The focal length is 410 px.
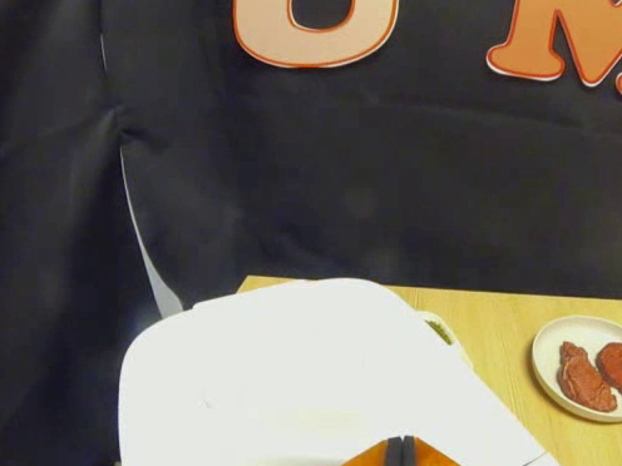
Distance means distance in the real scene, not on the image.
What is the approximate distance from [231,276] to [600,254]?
0.689m

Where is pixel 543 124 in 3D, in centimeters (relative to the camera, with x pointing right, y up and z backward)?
(31.4, 18.6, -47.8)

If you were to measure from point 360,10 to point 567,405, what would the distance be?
63.2cm

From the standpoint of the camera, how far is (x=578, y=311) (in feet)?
1.673

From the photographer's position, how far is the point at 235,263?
77.9 centimetres

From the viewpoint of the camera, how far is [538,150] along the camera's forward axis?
1.634ft

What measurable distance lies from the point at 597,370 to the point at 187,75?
80.4 centimetres

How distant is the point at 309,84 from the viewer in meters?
0.564

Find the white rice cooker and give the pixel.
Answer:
[299, 403]

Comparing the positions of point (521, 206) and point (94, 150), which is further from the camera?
point (94, 150)

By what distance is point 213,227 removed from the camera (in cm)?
75.1

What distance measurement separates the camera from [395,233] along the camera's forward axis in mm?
637

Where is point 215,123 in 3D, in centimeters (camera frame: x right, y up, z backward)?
(-16.9, 21.2, -65.0)

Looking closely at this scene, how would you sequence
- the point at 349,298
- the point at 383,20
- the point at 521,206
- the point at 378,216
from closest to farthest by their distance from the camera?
1. the point at 349,298
2. the point at 383,20
3. the point at 521,206
4. the point at 378,216

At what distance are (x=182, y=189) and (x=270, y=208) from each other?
18.4 cm

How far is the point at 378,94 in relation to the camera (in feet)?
1.770

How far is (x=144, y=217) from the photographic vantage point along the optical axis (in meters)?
0.781

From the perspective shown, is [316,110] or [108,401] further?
[108,401]
